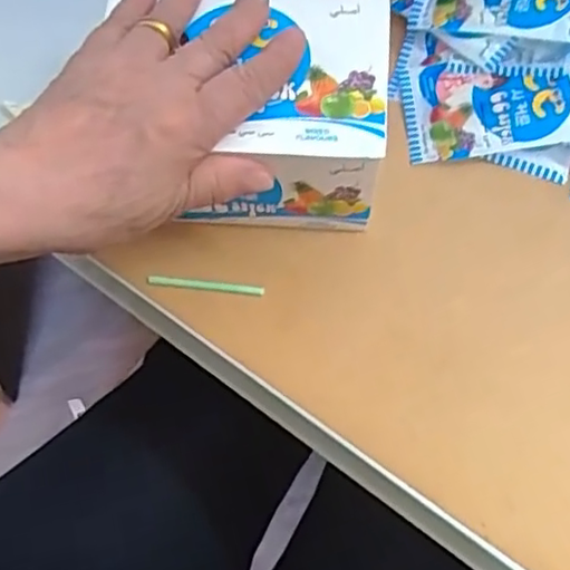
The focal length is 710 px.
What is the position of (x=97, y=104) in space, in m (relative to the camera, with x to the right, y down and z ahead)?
(-0.079, -0.076, 0.299)

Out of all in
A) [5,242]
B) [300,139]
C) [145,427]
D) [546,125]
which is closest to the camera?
[5,242]

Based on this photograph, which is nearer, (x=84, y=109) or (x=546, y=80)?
(x=84, y=109)

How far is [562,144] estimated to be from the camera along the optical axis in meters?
0.40

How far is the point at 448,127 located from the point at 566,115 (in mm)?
63

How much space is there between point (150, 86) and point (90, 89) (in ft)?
0.08

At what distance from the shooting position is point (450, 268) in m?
0.38

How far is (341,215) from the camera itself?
368 millimetres

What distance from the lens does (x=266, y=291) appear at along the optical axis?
367mm

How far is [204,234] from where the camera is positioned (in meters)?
0.38

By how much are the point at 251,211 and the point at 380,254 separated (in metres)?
0.07

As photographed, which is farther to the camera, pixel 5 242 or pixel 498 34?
pixel 498 34

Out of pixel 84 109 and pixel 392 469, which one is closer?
pixel 84 109

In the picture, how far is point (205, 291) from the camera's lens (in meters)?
0.37

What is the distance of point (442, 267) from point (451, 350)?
4.6 centimetres

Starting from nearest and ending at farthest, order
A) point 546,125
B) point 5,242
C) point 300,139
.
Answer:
point 5,242
point 300,139
point 546,125

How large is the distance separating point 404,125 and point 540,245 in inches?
4.09

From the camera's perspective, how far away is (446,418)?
34.6 centimetres

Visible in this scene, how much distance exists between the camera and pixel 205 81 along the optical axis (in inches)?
12.51

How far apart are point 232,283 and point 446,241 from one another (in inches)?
4.66

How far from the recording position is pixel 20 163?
0.951 ft

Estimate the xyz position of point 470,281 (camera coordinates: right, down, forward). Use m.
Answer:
(0.098, -0.002, 0.379)

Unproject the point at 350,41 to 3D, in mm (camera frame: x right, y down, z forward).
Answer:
(32, -119, 348)
